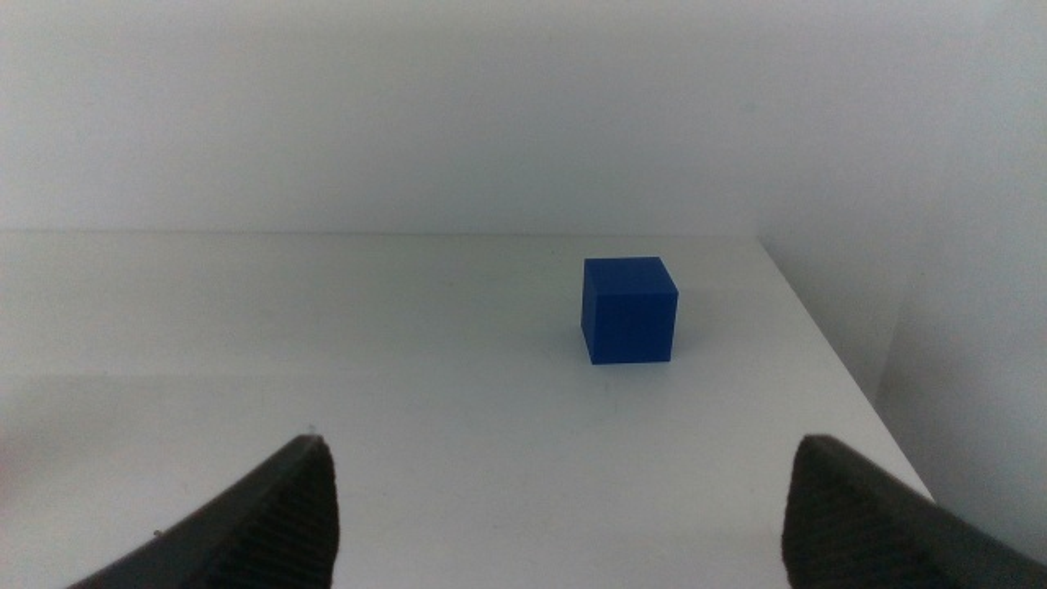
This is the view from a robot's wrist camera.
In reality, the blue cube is 0.06 m wide.
